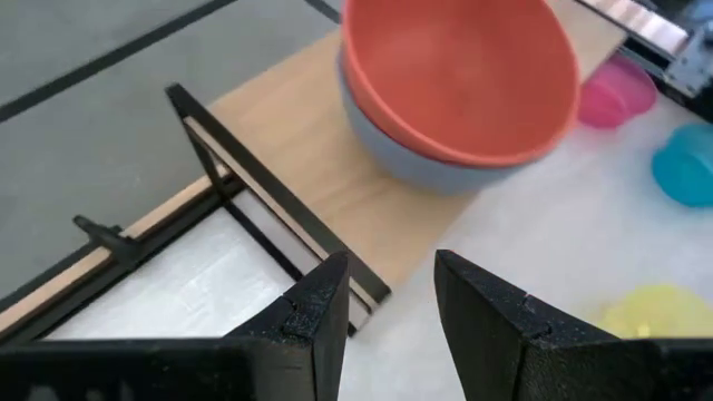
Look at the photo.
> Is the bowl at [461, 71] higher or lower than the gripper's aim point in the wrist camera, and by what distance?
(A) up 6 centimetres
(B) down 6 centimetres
(A)
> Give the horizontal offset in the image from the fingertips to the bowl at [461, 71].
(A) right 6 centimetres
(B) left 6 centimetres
(A)
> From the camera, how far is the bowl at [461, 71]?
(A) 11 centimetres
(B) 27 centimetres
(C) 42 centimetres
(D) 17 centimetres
(B)
